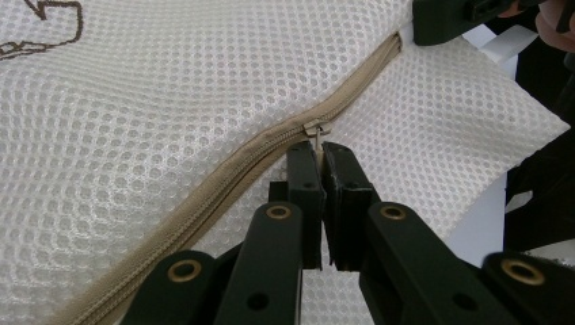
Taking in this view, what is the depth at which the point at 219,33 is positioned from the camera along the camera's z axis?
12.6cm

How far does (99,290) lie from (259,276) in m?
0.067

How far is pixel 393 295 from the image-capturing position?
0.209ft

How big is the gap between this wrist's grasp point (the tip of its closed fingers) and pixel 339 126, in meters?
0.025

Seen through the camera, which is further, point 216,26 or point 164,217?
point 216,26

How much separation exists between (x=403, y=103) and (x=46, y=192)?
0.153 metres

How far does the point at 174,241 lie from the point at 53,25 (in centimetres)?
10.6

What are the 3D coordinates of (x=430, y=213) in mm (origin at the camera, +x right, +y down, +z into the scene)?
(64, 23, 131)

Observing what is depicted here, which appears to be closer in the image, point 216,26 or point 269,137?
point 269,137

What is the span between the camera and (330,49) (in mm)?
124

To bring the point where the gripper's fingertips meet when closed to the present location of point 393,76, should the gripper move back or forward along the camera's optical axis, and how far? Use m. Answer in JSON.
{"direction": "forward", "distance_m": 0.037}

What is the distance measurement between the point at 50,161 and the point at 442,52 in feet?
0.588

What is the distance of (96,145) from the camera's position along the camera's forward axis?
0.324 ft

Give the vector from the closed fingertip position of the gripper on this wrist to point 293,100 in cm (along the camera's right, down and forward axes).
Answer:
(-0.8, -2.4, -0.7)

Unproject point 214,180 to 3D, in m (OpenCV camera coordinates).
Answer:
(-0.025, 0.006, 0.100)

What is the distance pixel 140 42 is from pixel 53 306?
4.03 inches

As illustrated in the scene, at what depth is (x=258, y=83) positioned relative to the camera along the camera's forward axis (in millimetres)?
108

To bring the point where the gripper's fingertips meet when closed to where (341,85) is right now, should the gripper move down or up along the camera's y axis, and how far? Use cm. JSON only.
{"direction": "up", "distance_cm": 3.1}

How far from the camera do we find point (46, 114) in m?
0.101

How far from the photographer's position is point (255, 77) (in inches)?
4.37

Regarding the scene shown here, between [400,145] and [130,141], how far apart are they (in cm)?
11.6

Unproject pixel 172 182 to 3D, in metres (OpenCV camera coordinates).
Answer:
(-0.037, 0.006, 0.096)

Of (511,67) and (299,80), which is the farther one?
(511,67)

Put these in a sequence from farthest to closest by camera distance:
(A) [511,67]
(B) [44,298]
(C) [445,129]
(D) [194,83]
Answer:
(A) [511,67]
(C) [445,129]
(D) [194,83]
(B) [44,298]

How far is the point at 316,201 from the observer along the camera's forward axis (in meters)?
0.079

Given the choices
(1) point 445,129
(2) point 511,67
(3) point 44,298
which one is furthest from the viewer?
(2) point 511,67

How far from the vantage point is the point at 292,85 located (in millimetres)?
106
